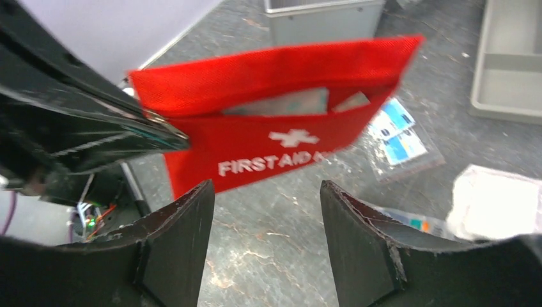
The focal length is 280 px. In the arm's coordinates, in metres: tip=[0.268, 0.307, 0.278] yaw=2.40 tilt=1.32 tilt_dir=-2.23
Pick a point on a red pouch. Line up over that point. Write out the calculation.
Red pouch: at (249, 148)
Going straight down, the gripper lands at: (323, 241)
Offset right in the picture ≈ -0.028 m
Offset up in the picture ≈ 0.046 m
Picture right, in the arm's axes = (cos(yaw), sin(yaw)) = (cos(2.40), sin(2.40)) = (-0.737, 0.675)
Picture up, in the arm's axes = (-sin(yaw), cos(yaw)) = (-0.675, -0.737)
Move = offset right × picture right + offset up × picture up = -0.028 × (-0.737, 0.675) + 0.046 × (-0.675, -0.737) = (-0.010, -0.053) m
Target = tip + move = (0.268, 0.307) + (-0.010, -0.053) = (0.258, 0.254) m
Distance to move = √((-0.010)² + (-0.053)²) = 0.054 m
Lined up to begin with (within 0.02 m)? 0.054 ≥ 0.02, so no
